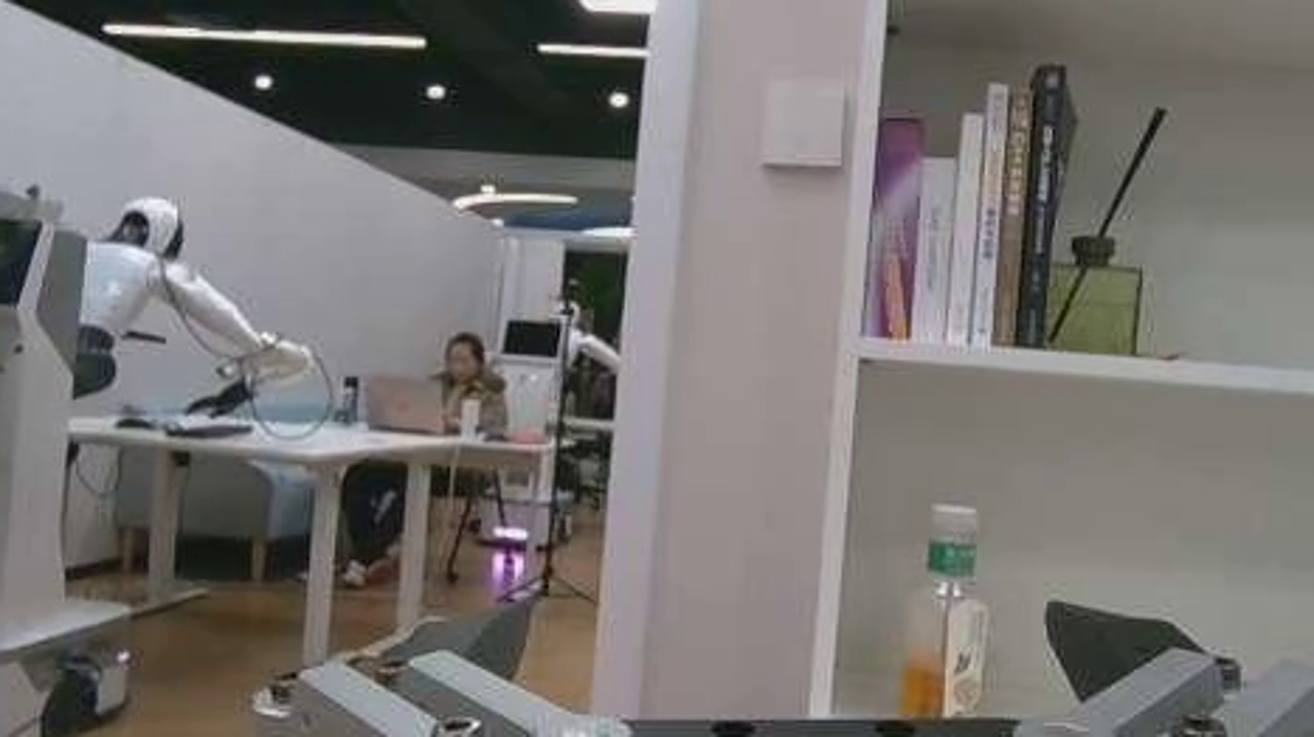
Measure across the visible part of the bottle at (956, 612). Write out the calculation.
Real size ≈ 6.4 cm
Edge pixels: (910, 609), (986, 615)
Size in pixels = √((986 - 910)² + (615 - 609)²) = 76 px
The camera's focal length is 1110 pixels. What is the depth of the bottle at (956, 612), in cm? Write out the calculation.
Distance from the camera = focal length · real size / size in pixels = 1110 · 6.4 / 76 = 93.5 cm
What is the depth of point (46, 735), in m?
2.626
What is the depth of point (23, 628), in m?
2.570
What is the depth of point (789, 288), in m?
1.202
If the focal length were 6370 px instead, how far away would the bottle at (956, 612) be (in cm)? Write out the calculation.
Distance from the camera = focal length · real size / size in pixels = 6370 · 6.4 / 76 = 536.4 cm
